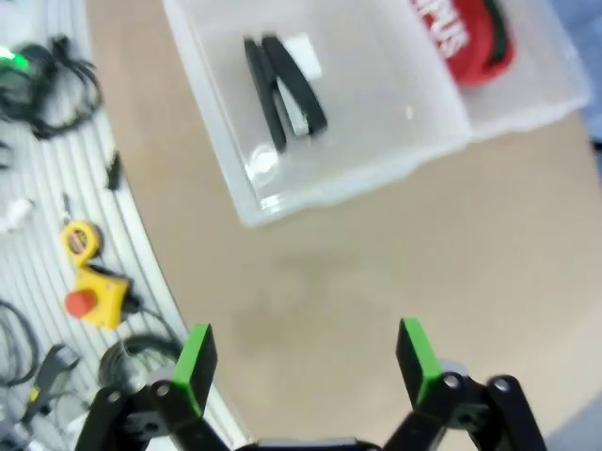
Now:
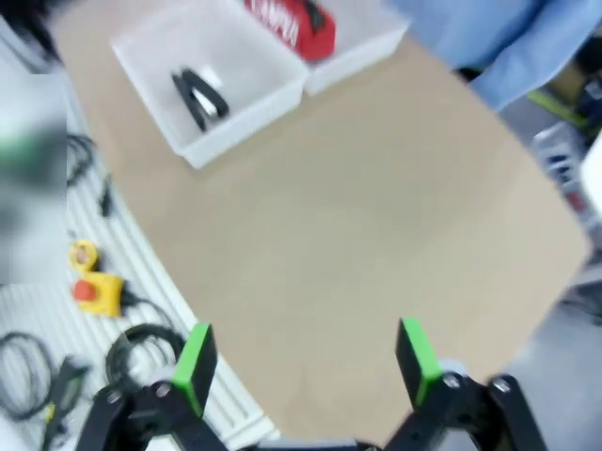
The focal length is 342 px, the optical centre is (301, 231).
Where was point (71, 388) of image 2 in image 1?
[59, 378]
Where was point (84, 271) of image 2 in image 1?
[79, 265]
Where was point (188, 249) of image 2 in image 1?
[226, 317]
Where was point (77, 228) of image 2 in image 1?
[74, 194]
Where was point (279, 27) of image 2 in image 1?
[431, 13]
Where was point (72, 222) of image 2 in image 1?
[69, 183]
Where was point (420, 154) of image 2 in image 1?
[528, 263]
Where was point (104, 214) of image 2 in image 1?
[111, 187]
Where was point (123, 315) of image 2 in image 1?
[124, 321]
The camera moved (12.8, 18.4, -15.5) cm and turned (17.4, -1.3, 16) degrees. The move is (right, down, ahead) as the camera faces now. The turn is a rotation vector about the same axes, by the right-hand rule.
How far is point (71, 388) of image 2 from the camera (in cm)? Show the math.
Match in image 1: (59, 378)
Lens distortion: too large to triangulate
Estimated depth ≈ 49.1 cm
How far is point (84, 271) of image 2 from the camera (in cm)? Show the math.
Match in image 1: (79, 265)
Lens distortion: too large to triangulate
Estimated depth ≈ 54.3 cm
